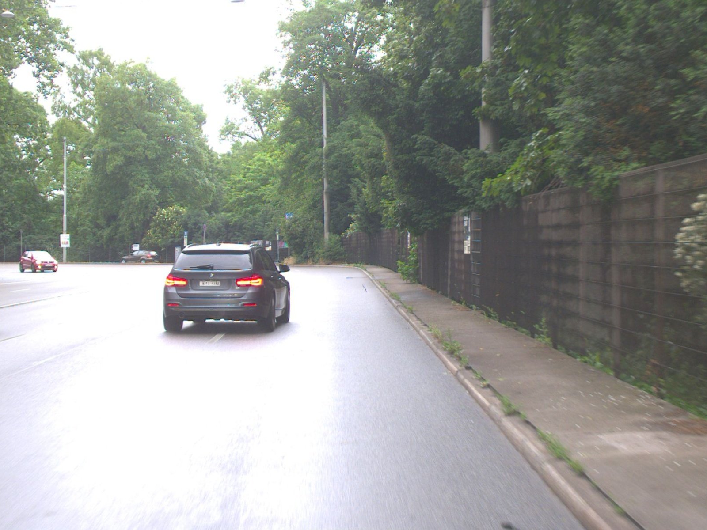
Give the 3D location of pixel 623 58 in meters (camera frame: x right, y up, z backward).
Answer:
(2.77, 2.11, -15.58)

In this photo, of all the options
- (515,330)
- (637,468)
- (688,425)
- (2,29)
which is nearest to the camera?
(637,468)

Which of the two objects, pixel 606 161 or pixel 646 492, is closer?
pixel 646 492

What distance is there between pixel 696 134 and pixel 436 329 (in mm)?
9229

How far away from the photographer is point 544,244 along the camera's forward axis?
20.5 m

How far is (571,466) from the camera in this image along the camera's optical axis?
9.48 meters

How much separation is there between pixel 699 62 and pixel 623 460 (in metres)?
6.93

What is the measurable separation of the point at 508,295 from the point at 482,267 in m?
4.69

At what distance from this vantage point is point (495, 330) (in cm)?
2235

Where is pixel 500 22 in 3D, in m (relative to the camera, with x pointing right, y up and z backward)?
(2.96, 4.87, -30.60)

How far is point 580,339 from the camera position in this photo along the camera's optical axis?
17.4m

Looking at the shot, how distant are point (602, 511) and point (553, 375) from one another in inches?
279

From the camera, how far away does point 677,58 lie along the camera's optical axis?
1536 cm

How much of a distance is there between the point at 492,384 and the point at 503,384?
49 cm

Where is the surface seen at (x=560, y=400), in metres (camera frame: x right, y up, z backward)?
(1.75, -1.14, -12.84)

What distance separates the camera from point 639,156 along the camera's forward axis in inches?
568

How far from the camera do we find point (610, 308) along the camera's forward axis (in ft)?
50.5

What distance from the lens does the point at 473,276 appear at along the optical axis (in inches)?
1222

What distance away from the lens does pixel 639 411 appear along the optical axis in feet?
39.0

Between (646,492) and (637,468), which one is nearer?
(646,492)

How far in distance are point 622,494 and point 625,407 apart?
3.89 meters

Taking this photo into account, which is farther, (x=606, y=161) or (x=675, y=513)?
(x=606, y=161)

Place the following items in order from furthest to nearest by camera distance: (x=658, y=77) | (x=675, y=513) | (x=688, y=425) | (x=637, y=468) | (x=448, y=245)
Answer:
(x=448, y=245), (x=658, y=77), (x=688, y=425), (x=637, y=468), (x=675, y=513)
